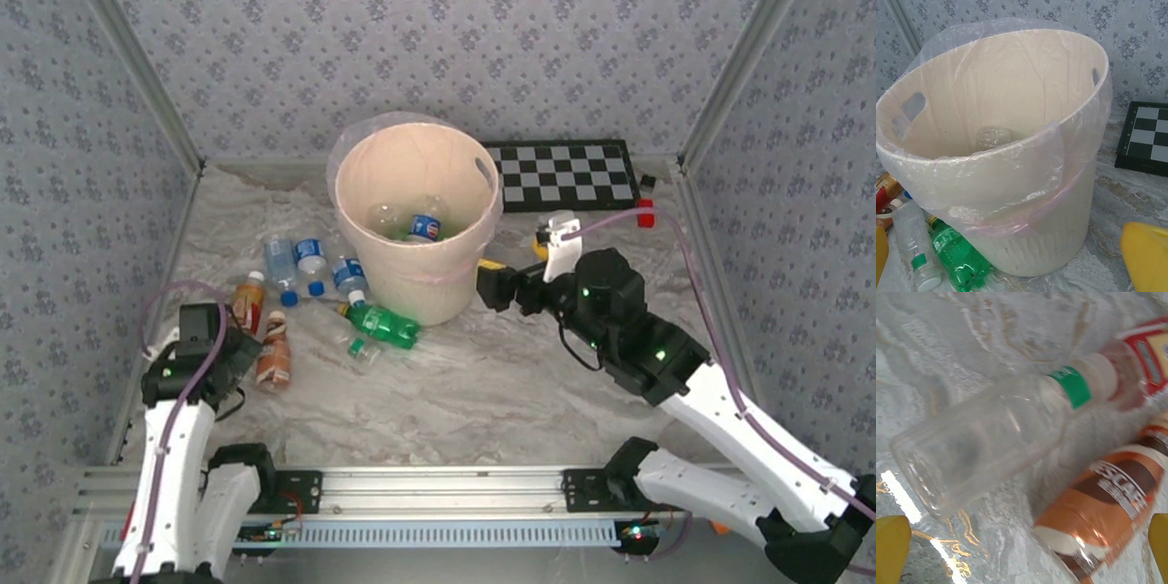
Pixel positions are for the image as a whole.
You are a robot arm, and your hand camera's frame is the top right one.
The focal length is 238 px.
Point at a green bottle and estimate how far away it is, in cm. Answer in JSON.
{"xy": [955, 255], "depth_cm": 37.7}
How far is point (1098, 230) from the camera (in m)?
0.41
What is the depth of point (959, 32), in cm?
35.5
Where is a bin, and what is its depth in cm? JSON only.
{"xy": [1007, 182], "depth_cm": 17.9}
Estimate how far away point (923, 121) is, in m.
0.36
